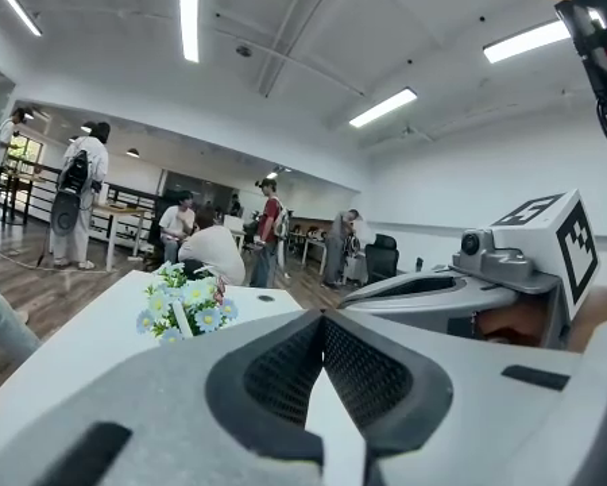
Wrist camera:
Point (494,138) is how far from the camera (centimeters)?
204.1 cm.
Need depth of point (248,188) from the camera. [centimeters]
559.3 cm.
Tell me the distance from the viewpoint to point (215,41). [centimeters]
217.8 cm.
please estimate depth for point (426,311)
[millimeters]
102 mm.
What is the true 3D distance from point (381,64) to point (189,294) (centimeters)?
332.7 cm.
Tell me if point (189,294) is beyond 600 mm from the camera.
No.
